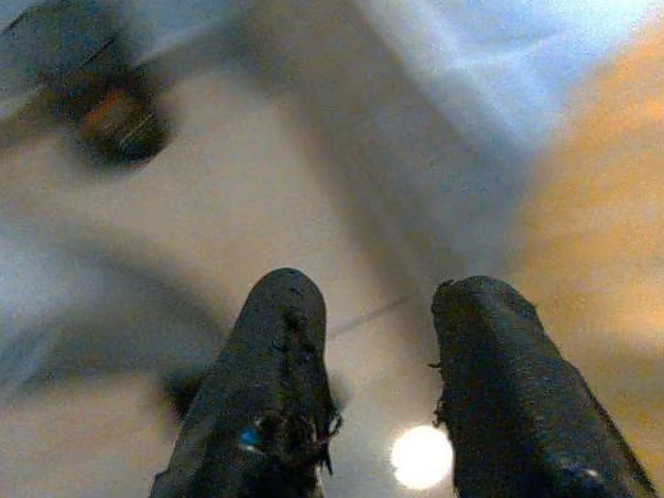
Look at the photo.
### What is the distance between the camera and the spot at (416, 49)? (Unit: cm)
Approximately 34.0 cm

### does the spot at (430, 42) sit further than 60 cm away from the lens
No

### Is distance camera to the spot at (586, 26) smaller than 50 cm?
Yes

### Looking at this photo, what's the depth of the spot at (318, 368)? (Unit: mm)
Approximately 77 mm

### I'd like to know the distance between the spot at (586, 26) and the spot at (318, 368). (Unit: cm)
Approximately 23.3 cm

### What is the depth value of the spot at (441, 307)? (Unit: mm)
Approximately 96 mm

